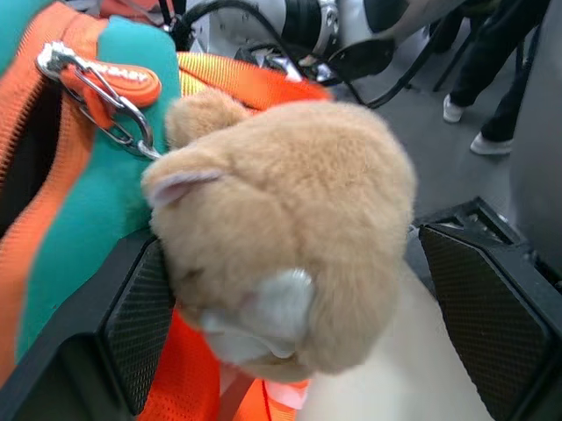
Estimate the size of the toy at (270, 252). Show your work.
Actual span ≈ 7.6 cm
Opposite edges: (257, 376), (287, 104)
Span in pixels = √((287 − 257)² + (376 − 104)²) = 274 px
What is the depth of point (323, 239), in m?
0.07
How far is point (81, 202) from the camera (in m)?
0.09
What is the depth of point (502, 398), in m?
0.07
